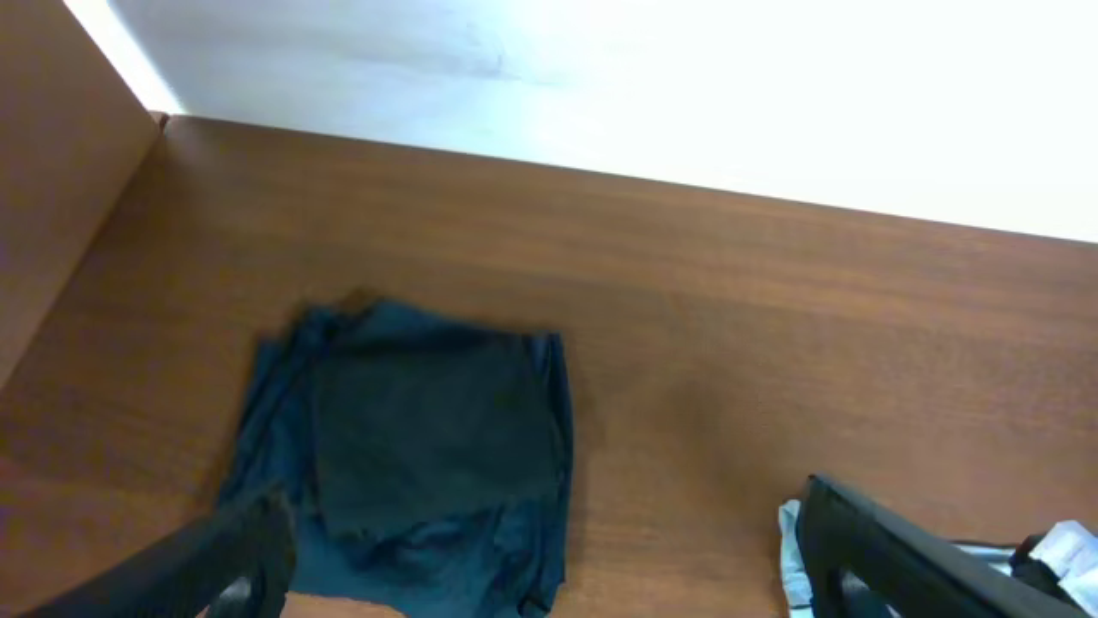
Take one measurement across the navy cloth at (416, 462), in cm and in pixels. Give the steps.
Physical span ≈ 28.7 cm
Endpoints: (240, 427), (568, 492)
Span in the image = √((568 - 240)² + (492 - 427)²) = 334 px
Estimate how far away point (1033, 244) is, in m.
0.644
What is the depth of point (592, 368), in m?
0.549
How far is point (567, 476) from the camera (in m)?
0.479
